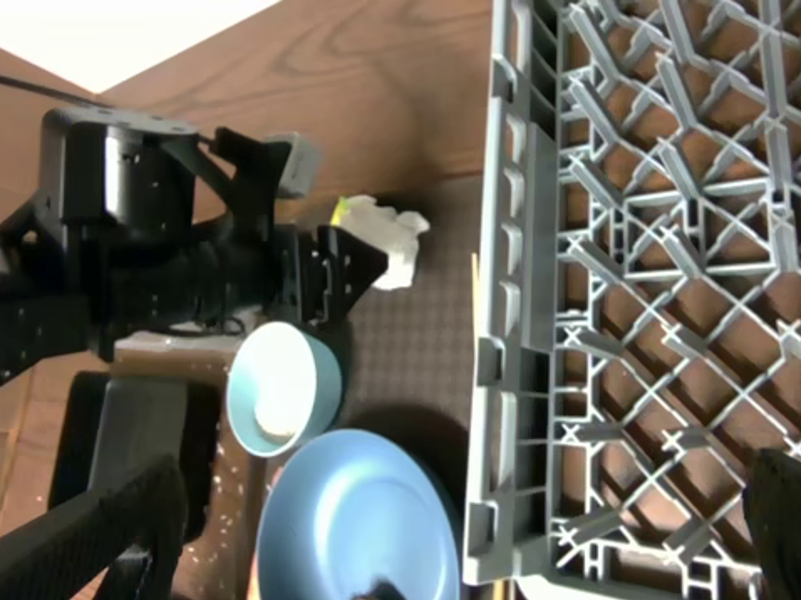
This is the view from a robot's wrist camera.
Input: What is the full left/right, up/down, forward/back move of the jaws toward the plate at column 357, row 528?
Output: 9.6 centimeters to the left, 29.8 centimeters down, 26.6 centimeters forward
